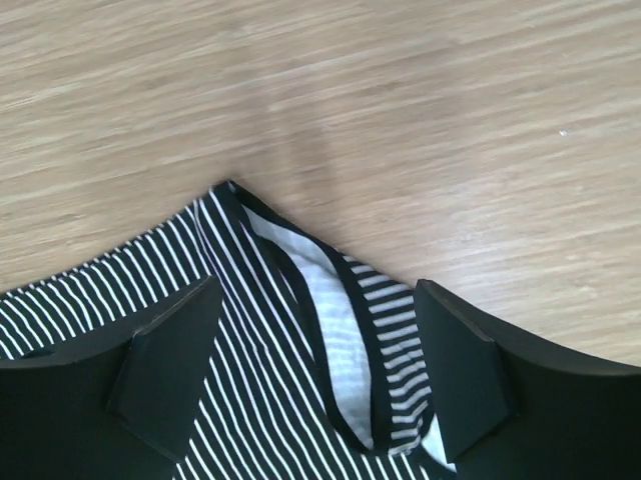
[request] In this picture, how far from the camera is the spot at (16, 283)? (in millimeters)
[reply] 292 millimeters or so.
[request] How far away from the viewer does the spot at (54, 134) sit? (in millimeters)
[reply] 270 millimeters from the camera.
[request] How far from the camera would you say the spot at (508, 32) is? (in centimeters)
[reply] 24.1 centimeters or so.
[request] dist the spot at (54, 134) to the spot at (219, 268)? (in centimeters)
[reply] Around 14.8 centimeters.
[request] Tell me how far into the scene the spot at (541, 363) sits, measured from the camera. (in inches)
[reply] The camera is 2.7 inches from the spot at (541, 363).
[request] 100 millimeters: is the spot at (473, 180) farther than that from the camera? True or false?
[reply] true
